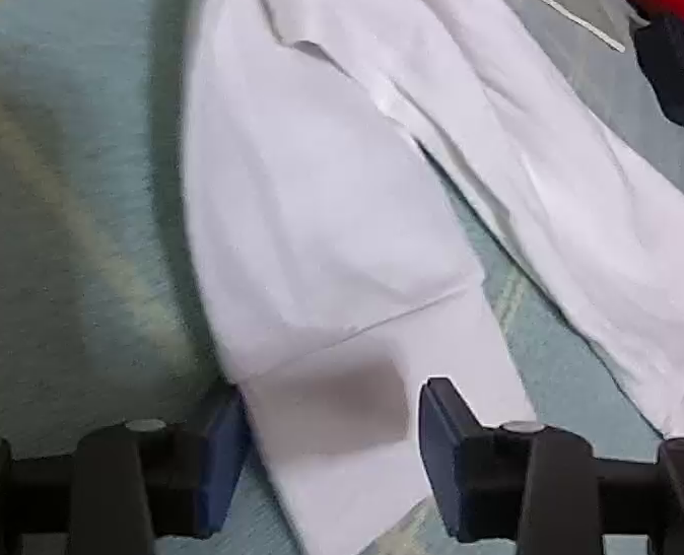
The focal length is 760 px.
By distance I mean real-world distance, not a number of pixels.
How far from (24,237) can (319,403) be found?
7.0 cm

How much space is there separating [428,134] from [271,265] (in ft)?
0.28

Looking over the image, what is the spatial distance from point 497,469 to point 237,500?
0.06m

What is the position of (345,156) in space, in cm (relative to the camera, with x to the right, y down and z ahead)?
(0.1, -3.1, 19.4)

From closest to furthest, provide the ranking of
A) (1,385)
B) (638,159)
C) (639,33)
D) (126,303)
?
(1,385)
(126,303)
(638,159)
(639,33)

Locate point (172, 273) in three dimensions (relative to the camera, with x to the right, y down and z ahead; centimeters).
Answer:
(-3.5, -0.1, 15.4)

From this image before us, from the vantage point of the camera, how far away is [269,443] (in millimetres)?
150

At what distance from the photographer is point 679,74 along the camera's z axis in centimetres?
47.6

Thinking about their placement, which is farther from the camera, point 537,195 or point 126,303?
point 537,195

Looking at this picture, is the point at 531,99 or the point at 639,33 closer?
the point at 531,99

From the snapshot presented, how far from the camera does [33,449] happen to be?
0.391 feet

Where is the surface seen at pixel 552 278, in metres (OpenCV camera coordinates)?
(0.071, 0.001, 0.249)

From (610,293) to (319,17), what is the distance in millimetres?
152

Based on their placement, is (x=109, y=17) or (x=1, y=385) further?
(x=109, y=17)

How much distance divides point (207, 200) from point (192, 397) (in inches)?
1.71

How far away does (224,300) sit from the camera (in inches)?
6.13

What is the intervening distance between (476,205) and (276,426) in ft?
0.39

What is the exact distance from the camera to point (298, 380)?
0.527 feet

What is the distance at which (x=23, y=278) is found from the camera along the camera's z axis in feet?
0.43

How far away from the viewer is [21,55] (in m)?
0.15

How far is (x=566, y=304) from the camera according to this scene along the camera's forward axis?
9.89 inches

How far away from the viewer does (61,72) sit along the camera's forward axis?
0.15 metres

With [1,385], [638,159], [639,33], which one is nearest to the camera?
[1,385]
